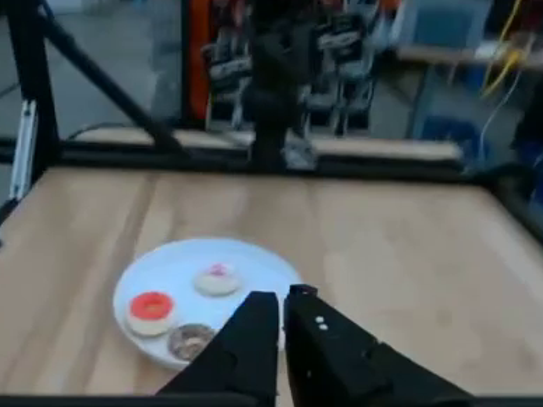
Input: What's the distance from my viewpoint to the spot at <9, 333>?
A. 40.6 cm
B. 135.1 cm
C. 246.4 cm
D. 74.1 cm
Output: A
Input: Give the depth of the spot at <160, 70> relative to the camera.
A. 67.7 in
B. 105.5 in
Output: B
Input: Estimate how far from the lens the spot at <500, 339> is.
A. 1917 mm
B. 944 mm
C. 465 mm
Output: C
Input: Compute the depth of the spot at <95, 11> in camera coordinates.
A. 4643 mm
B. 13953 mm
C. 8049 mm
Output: A
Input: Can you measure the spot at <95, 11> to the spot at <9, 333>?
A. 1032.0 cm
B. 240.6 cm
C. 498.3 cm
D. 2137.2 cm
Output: C
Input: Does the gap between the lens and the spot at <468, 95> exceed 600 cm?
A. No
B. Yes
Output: A
